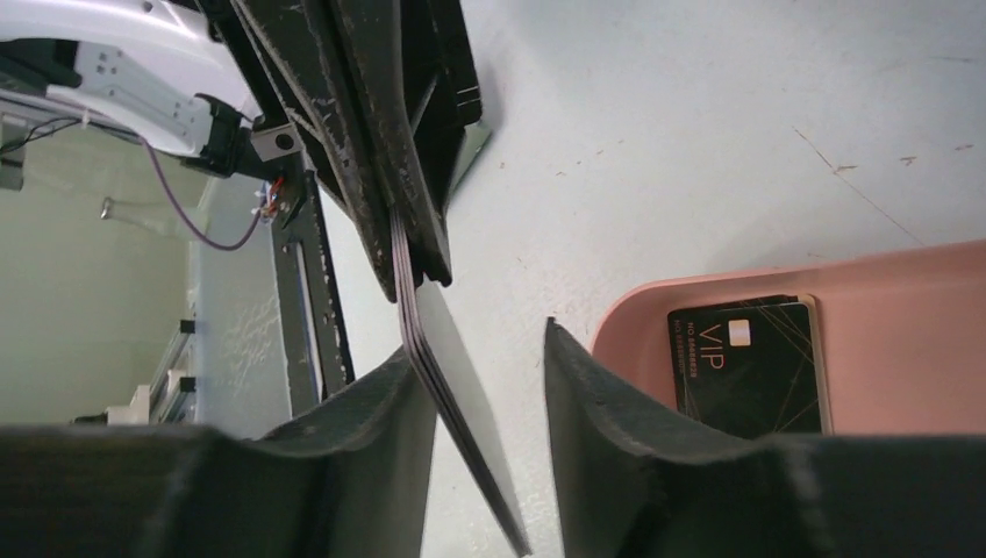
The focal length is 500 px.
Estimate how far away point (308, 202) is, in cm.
61.7
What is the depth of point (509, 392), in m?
0.32
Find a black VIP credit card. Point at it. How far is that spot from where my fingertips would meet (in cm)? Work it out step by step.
Where the fingertips would meet: at (491, 336), depth ≈ 14.9 cm
Black VIP credit card: at (748, 372), depth ≈ 21.0 cm
Forward = object depth - fingertip depth = 21.0 - 14.9 = 6.1 cm
Right of the fingertips ≈ 10.7 cm
Down from the fingertips ≈ 2.2 cm
Total distance = sqrt(forward^2 + right^2 + down^2) = sqrt(6.1^2 + 10.7^2 + 2.2^2) = 12.5 cm
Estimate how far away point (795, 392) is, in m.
0.20
